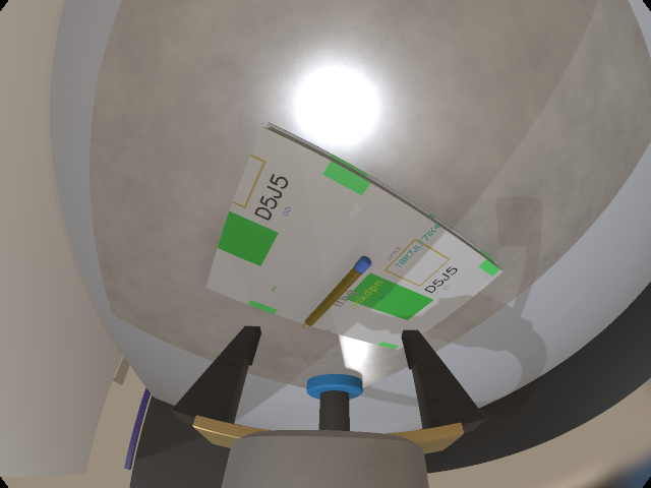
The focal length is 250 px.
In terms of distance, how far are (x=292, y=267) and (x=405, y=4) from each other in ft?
0.58

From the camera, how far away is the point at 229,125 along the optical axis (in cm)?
12.3

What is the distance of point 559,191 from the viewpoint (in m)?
0.14

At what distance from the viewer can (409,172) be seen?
140mm

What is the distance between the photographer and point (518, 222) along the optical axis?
6.21 inches

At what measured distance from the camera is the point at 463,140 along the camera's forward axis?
12.4 cm

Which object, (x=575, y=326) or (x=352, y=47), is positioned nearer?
(x=352, y=47)

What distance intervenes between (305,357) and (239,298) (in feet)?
0.48

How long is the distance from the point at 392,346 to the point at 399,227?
0.524 ft

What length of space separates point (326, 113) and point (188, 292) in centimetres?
20.6

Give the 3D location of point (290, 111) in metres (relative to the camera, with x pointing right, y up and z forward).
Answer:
(-0.019, 0.071, 0.119)

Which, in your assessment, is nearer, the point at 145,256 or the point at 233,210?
the point at 233,210

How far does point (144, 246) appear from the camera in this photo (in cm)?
18.2

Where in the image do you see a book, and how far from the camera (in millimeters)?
(322, 238), 157 millimeters

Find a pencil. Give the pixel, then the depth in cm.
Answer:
(339, 290), 17.7 cm

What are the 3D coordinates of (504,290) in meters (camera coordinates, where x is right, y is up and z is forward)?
(0.187, -0.048, 0.211)

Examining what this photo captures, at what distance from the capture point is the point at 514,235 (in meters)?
0.17

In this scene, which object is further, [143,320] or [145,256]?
[143,320]

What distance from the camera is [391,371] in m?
0.33
